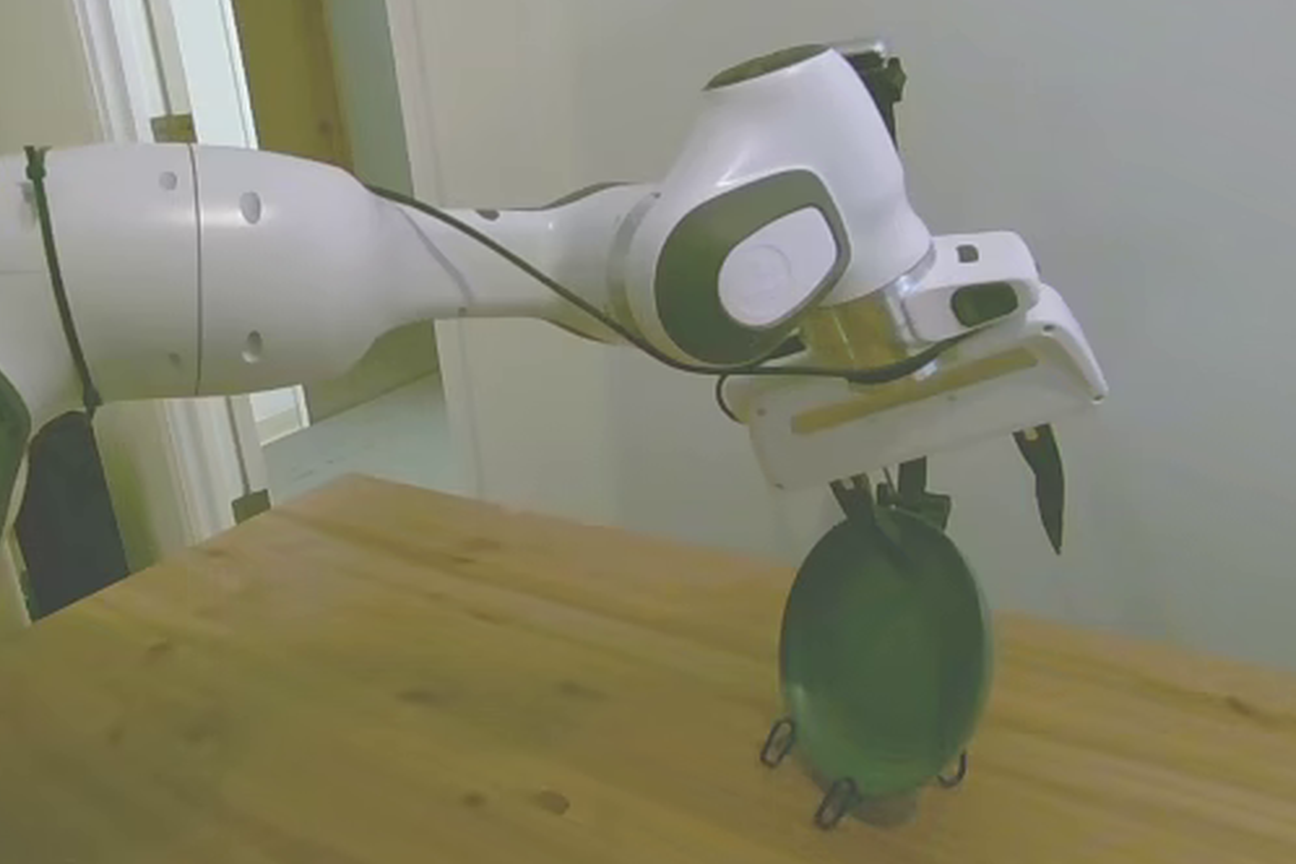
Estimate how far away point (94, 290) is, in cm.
39.0
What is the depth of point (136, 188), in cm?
40.1
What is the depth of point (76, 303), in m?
0.389
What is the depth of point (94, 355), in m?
0.401
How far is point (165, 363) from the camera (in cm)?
41.3
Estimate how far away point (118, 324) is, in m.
0.396
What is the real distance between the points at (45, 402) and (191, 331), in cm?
6.2
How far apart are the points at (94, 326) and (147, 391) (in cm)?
4.4
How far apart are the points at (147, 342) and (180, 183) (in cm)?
6.4
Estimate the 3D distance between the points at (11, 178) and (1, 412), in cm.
9.3
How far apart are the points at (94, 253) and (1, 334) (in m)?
0.045
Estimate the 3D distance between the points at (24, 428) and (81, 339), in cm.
4.2
